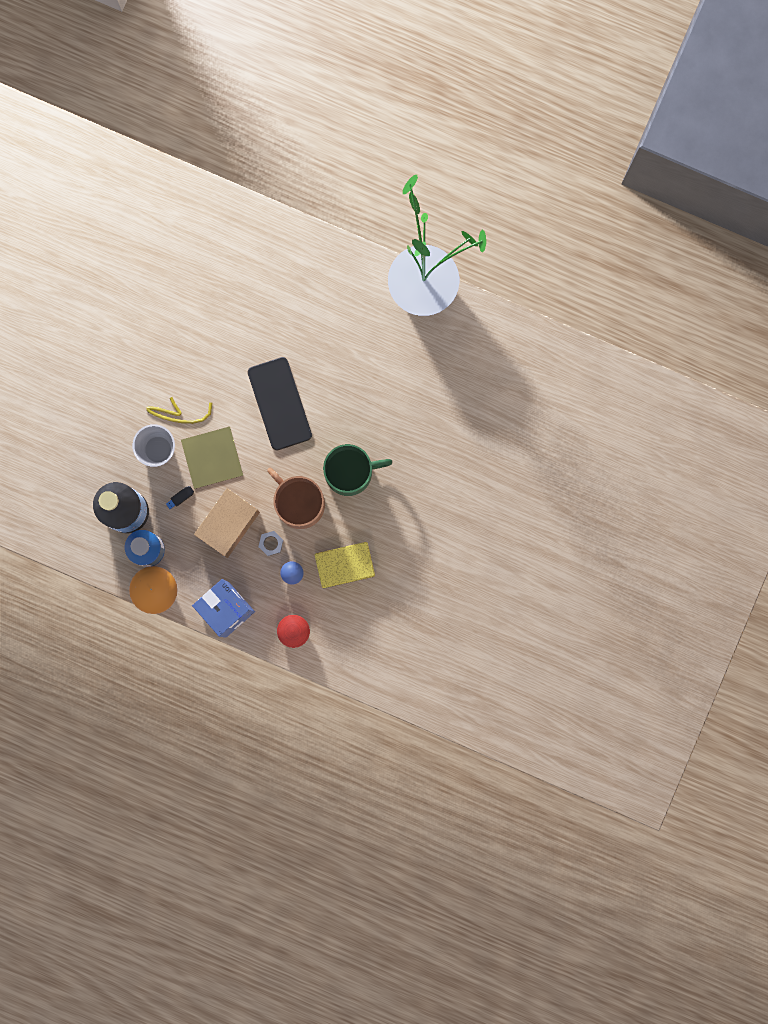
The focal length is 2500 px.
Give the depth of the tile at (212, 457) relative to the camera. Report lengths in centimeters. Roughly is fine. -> 433 cm
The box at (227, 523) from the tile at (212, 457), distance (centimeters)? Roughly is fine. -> 15 cm
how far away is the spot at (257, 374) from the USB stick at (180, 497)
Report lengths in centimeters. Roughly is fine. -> 25 cm
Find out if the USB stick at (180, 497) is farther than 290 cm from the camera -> yes
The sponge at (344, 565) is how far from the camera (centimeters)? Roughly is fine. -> 429 cm
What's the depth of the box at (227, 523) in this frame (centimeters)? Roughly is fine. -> 425 cm
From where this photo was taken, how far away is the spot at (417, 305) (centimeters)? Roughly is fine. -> 424 cm
